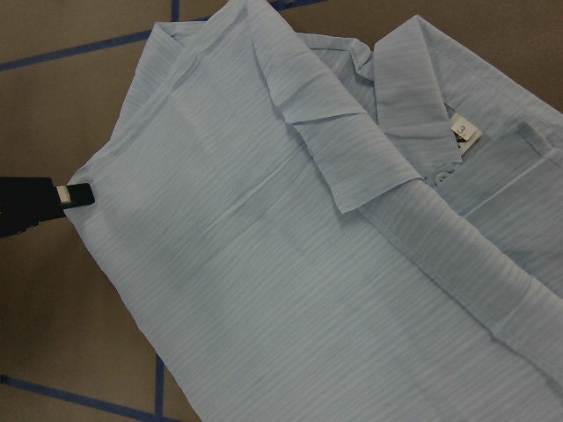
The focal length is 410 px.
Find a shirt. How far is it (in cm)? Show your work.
Position in the image: (276, 243)
Edge pixels: (167, 366), (436, 163)
Size in the image = √((436 − 167)² + (366 − 163)²) = 337 px
Actual size ≈ 30.0 cm
Distance = focal length × actual size / size in the image = 410 × 30.0 / 337 = 36.5 cm
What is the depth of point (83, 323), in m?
0.439
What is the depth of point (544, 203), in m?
0.281
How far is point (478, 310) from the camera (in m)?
0.290
